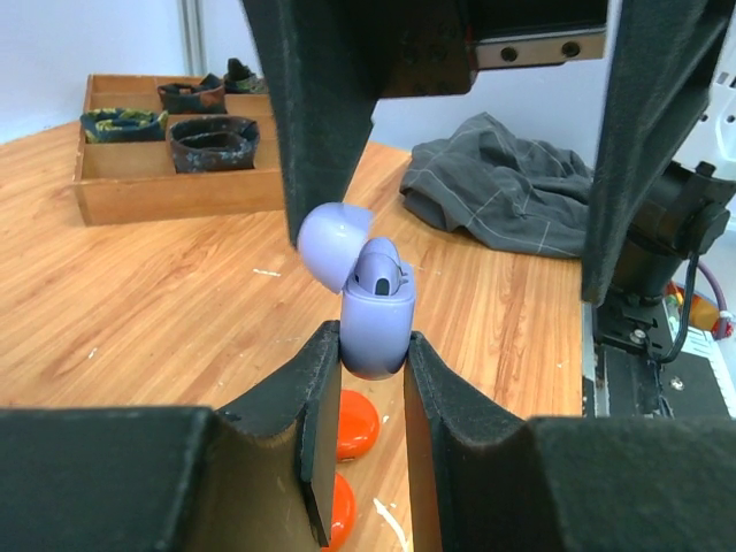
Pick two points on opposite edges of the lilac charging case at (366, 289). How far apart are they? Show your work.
Actual size ≈ 4.9 cm
Edges: (332, 202), (398, 369)
Apparent size = √((398 − 332)² + (369 − 202)²) = 180 px
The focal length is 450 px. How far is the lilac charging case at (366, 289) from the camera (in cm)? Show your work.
Distance from the camera = focal length × actual size ÷ apparent size = 450 × 4.9 ÷ 180 = 12.2 cm
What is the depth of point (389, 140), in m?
0.805
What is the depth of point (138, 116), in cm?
54.5
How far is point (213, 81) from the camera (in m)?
0.617
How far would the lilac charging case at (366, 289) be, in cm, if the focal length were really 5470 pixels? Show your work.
Distance from the camera = focal length × actual size ÷ apparent size = 5470 × 4.9 ÷ 180 = 148.9 cm
